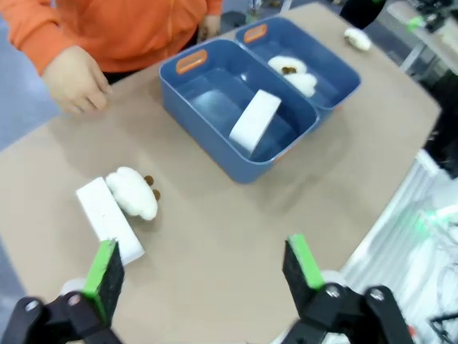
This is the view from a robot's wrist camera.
the dark blue rectangular plastic basket at pixel (210, 81) breadth = 285 mm
farther object (the dark blue rectangular plastic basket at pixel (210, 81) | the plush toy at pixel (131, 190)) = the dark blue rectangular plastic basket
d(the dark blue rectangular plastic basket at pixel (210, 81), the plush toy at pixel (131, 190)) = 321 mm
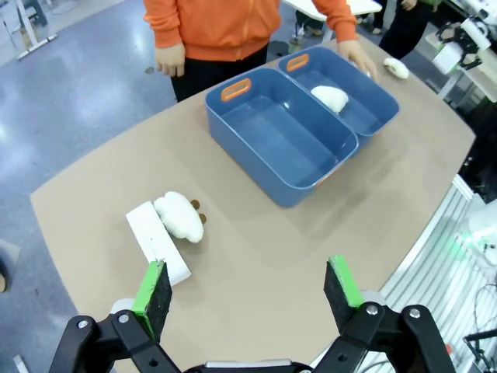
farther object (the dark blue rectangular plastic basket at pixel (283, 137) | the plush toy at pixel (182, 221)) = the dark blue rectangular plastic basket
d(the plush toy at pixel (182, 221), the dark blue rectangular plastic basket at pixel (283, 137)) = 297 mm
